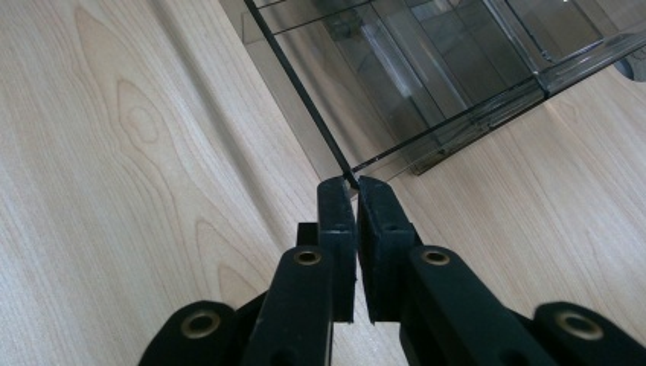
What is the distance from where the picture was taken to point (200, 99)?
0.201 metres

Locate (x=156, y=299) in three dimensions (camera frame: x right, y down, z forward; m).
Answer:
(-0.085, 0.060, 0.169)

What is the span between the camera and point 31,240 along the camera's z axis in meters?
0.165

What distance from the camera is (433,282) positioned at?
2.47 inches

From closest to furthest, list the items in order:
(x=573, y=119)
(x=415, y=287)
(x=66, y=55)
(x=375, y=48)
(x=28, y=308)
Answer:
1. (x=415, y=287)
2. (x=28, y=308)
3. (x=66, y=55)
4. (x=375, y=48)
5. (x=573, y=119)

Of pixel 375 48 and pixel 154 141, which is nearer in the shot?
pixel 154 141

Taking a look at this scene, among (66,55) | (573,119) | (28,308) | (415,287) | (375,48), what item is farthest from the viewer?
(573,119)

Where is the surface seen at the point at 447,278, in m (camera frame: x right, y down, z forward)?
(0.024, 0.018, 0.064)

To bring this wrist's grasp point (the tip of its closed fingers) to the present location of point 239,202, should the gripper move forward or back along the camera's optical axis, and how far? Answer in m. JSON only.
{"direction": "forward", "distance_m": 0.078}

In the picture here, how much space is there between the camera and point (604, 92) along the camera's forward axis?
0.893 feet

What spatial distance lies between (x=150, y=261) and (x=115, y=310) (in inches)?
1.09

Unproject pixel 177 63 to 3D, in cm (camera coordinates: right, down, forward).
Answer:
(-9.0, -7.5, 20.5)

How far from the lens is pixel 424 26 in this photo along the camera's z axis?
25.2 centimetres

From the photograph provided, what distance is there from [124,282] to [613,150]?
351mm

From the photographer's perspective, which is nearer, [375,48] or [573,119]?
[375,48]

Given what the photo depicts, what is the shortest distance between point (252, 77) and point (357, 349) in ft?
0.575

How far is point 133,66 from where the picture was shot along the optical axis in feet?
0.651

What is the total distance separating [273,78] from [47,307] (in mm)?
172

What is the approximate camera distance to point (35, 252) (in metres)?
0.164

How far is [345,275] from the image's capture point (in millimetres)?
80

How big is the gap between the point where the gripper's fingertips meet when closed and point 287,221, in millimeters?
87

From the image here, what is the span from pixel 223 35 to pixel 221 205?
0.113 m

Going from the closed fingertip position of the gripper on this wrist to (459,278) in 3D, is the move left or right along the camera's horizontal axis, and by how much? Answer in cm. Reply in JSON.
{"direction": "right", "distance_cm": 1.8}

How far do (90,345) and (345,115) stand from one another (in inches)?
7.36

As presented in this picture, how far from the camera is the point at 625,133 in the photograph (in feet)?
0.869

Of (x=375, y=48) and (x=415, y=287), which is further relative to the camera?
(x=375, y=48)

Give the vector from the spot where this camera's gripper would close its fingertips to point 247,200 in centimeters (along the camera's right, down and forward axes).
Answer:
(-5.2, 0.1, 7.9)
